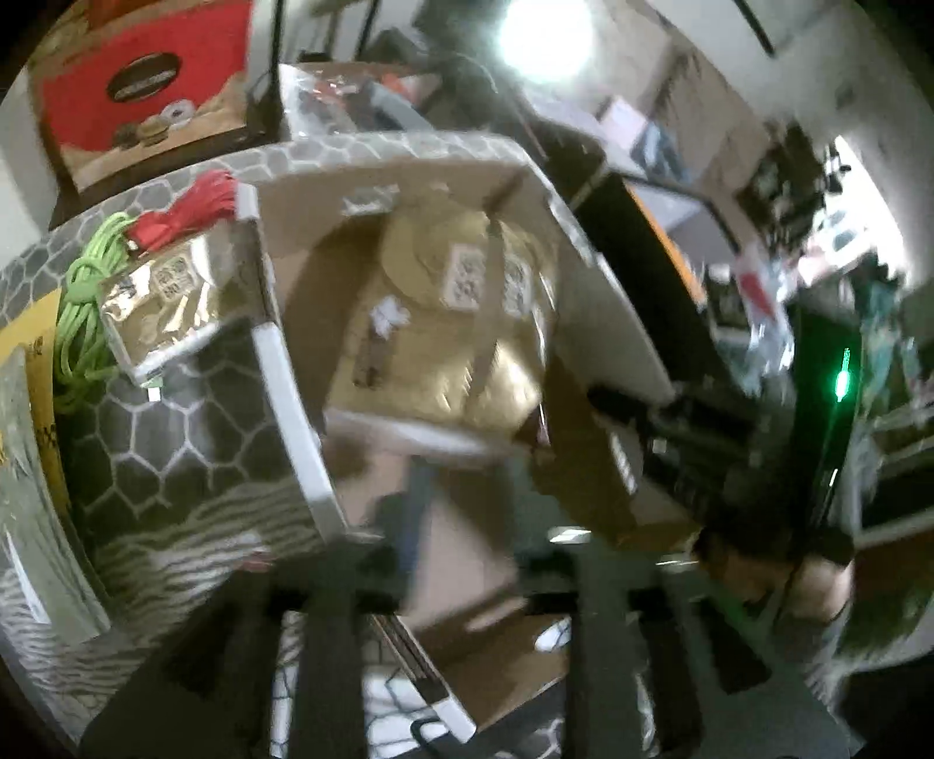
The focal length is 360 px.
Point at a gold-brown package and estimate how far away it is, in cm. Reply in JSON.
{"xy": [445, 338], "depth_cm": 13.4}
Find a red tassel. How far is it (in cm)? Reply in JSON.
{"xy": [209, 201], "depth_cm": 14.8}
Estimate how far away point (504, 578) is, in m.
0.171
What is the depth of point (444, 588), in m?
0.159
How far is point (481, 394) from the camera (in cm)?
13.0
